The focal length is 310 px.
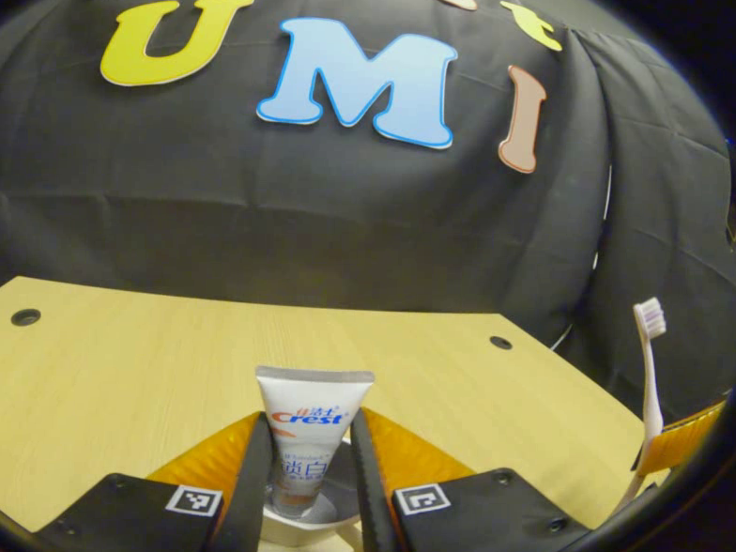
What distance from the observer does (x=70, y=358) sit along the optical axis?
0.703 ft

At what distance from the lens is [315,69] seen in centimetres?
43.2

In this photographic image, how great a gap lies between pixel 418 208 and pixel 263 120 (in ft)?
1.190

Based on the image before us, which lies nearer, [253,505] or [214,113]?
[253,505]

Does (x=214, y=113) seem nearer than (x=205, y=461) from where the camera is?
No

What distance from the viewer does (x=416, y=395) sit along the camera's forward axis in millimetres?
380

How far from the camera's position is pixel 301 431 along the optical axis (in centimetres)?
10.3

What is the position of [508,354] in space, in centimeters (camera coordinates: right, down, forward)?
(30.4, 18.1, 56.8)

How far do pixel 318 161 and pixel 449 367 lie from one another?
1.538 feet

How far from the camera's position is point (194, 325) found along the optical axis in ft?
1.298

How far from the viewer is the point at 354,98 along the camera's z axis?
0.476 metres

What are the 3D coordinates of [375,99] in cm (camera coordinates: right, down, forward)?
(3.1, -38.4, 49.0)

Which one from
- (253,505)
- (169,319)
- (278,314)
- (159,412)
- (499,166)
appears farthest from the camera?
(499,166)

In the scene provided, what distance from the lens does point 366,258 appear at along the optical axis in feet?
1.988

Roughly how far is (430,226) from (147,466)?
65.1cm

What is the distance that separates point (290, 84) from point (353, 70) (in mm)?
127

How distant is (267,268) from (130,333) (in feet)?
0.937

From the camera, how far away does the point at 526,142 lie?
0.581 meters

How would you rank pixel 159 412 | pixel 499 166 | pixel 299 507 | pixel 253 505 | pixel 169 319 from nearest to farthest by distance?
pixel 253 505 < pixel 299 507 < pixel 159 412 < pixel 169 319 < pixel 499 166

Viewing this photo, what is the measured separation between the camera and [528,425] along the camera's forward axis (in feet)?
1.132

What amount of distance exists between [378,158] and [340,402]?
21.40 inches

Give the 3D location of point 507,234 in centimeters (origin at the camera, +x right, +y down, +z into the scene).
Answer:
(35.5, -11.7, 69.3)

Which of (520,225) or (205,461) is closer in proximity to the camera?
(205,461)
